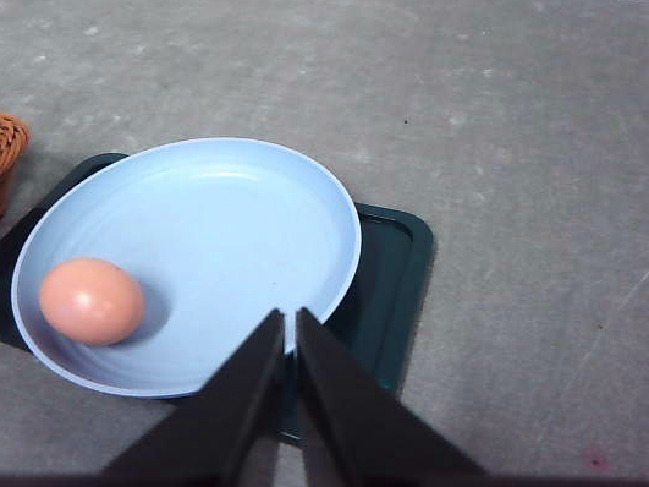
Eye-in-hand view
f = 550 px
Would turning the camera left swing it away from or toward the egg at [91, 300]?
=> toward
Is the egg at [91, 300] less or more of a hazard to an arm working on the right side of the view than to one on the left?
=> less
